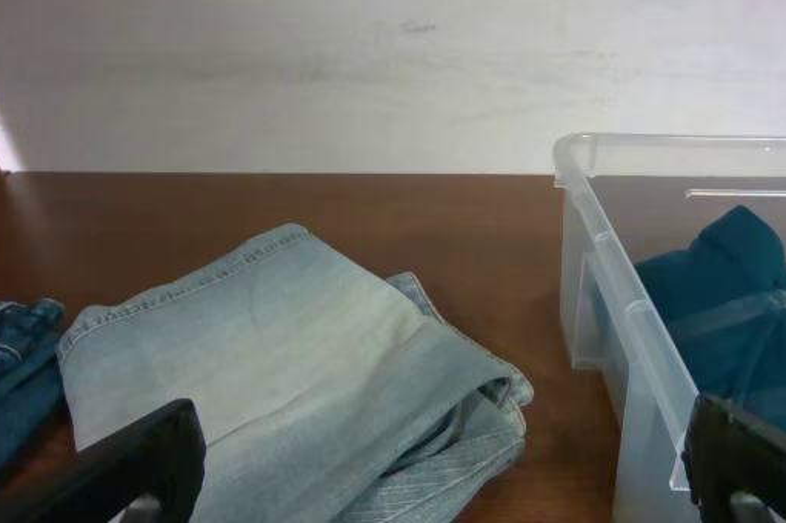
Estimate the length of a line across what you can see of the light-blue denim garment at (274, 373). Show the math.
Actual size ≈ 25.7 cm
Edges: (62, 373), (519, 373)
Apparent size = 519 - 62 = 457 px
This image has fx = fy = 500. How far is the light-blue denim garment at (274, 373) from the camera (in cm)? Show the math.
Distance from the camera = focal length · actual size / apparent size = 500 · 25.7 / 457 = 28.1 cm
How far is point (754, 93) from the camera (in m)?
0.567
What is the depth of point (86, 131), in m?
0.591
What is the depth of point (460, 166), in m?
0.611
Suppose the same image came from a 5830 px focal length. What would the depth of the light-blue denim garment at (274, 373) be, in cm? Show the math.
Distance from the camera = focal length · actual size / apparent size = 5830 · 25.7 / 457 = 327.9 cm
